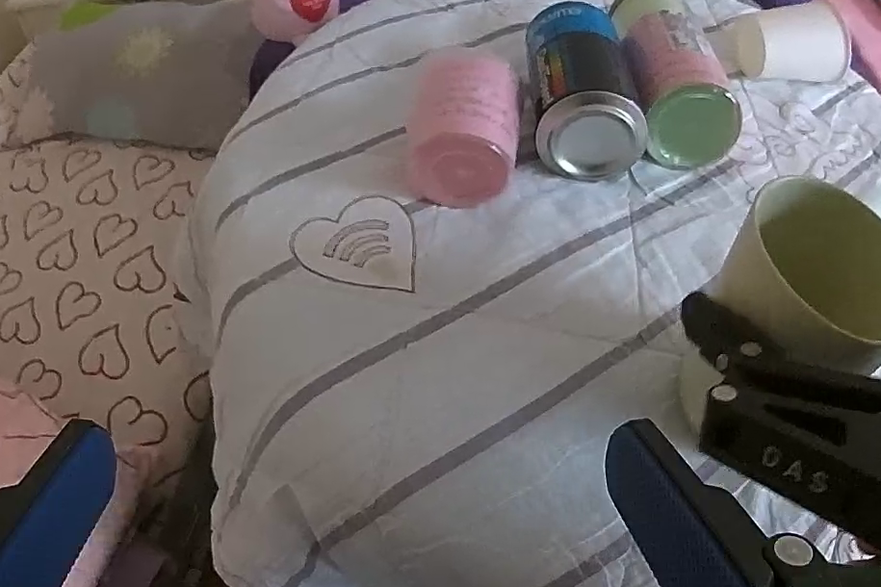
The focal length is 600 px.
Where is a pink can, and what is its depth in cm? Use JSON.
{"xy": [463, 126], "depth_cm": 28.2}
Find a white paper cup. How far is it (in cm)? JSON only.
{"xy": [794, 44], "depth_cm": 34.0}
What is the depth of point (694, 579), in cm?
7.1
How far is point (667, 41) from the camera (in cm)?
31.3
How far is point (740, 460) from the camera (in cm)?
12.9
